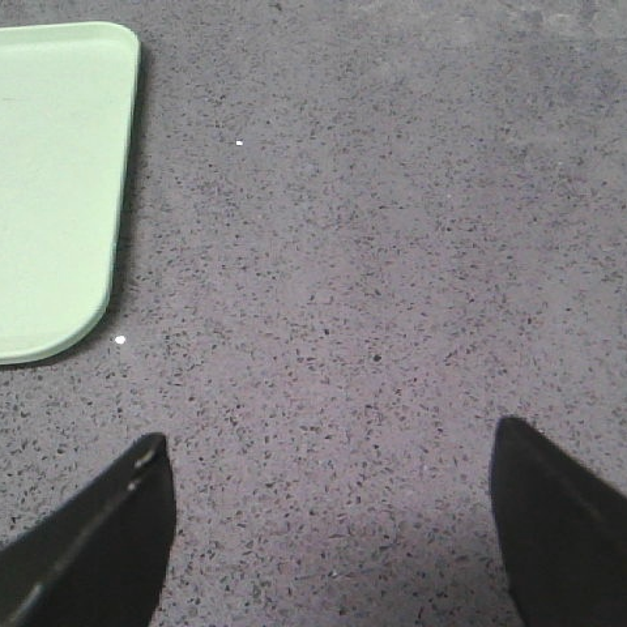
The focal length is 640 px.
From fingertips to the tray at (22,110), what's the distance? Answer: 368 millimeters
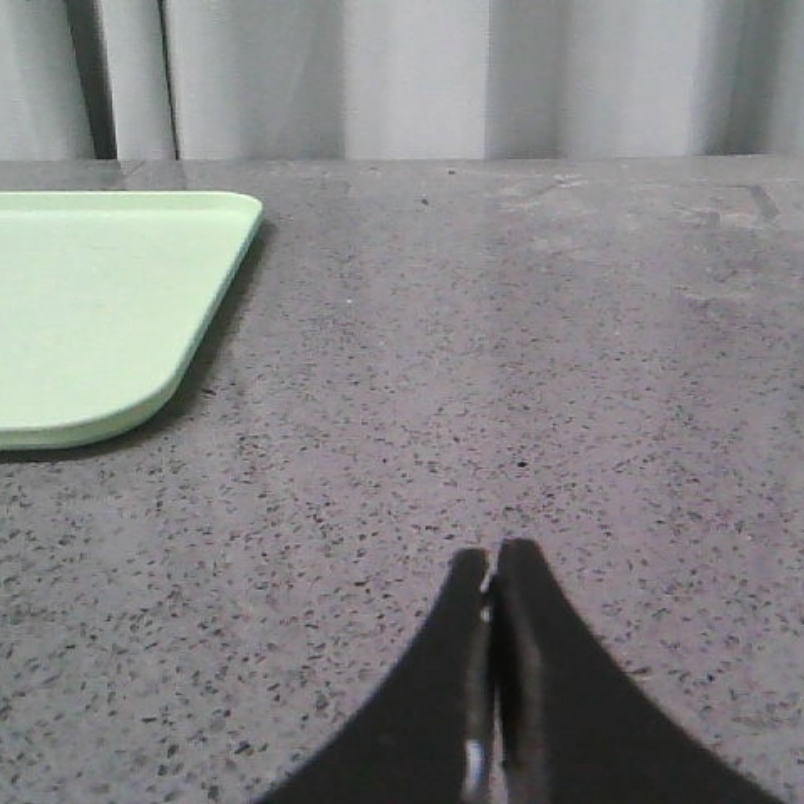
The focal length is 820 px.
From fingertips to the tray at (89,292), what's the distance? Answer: 335 millimeters
